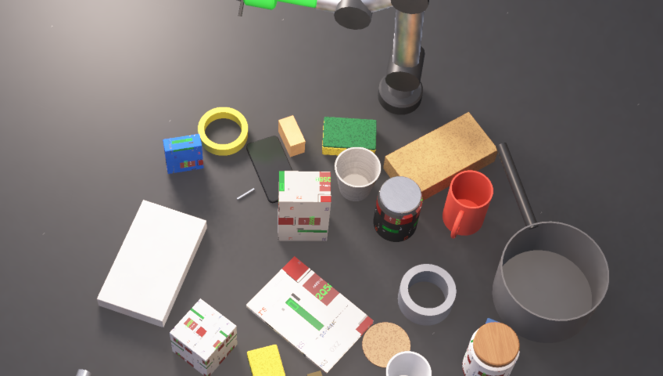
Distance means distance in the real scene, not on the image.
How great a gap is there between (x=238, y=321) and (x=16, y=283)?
422mm

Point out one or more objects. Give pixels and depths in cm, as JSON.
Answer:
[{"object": "cup", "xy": [356, 172], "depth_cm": 252.7}]

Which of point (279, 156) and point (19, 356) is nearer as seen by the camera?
point (19, 356)

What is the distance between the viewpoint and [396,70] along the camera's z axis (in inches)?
97.86

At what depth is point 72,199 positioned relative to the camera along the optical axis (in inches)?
97.52

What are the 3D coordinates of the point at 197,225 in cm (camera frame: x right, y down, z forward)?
(-25.6, 7.1, 242.8)

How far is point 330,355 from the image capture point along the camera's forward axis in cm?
233.8

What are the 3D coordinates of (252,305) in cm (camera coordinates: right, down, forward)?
(-14.7, 22.0, 237.7)

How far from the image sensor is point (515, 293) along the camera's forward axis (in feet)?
7.954

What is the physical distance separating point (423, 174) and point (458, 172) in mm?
71

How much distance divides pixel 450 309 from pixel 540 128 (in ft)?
1.520

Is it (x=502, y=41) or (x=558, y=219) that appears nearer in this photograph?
(x=558, y=219)

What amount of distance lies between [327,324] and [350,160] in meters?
0.336

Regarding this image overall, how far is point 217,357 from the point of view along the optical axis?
2290 millimetres

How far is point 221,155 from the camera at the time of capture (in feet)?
8.332

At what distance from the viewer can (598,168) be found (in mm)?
2570

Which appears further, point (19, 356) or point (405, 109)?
point (405, 109)

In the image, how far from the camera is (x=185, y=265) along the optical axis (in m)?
2.387
